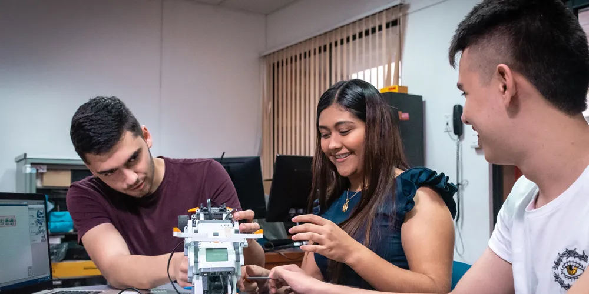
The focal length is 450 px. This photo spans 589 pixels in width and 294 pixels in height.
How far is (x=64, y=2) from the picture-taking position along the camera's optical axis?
189 inches

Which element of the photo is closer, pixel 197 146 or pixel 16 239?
pixel 16 239

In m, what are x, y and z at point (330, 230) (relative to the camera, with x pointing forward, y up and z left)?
(1.24, -0.23, -0.10)

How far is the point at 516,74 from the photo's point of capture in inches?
35.9

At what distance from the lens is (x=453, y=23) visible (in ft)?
12.0

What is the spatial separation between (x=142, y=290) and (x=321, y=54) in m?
4.03

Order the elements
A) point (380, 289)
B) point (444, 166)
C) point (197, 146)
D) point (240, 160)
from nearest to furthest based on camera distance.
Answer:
1. point (380, 289)
2. point (240, 160)
3. point (444, 166)
4. point (197, 146)

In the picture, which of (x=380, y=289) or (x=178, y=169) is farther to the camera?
(x=178, y=169)

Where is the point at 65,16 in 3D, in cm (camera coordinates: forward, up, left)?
(481, 140, 245)

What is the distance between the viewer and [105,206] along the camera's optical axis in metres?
1.84

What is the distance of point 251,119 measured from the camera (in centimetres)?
593

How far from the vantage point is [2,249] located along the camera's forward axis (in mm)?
1343

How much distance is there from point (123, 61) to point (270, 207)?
3.34 meters

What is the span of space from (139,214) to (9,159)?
337 centimetres

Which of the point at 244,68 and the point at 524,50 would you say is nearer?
the point at 524,50

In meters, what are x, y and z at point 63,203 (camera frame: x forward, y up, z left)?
(4.04, -0.50, 2.07)

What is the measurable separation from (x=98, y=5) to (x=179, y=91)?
50.2 inches

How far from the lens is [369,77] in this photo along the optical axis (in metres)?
4.43

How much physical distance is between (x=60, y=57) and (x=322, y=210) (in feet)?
13.5

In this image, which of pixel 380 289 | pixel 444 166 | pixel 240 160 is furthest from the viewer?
pixel 444 166

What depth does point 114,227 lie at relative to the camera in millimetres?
1799

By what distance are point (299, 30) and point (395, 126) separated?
4.11 m

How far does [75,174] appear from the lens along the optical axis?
13.3 feet
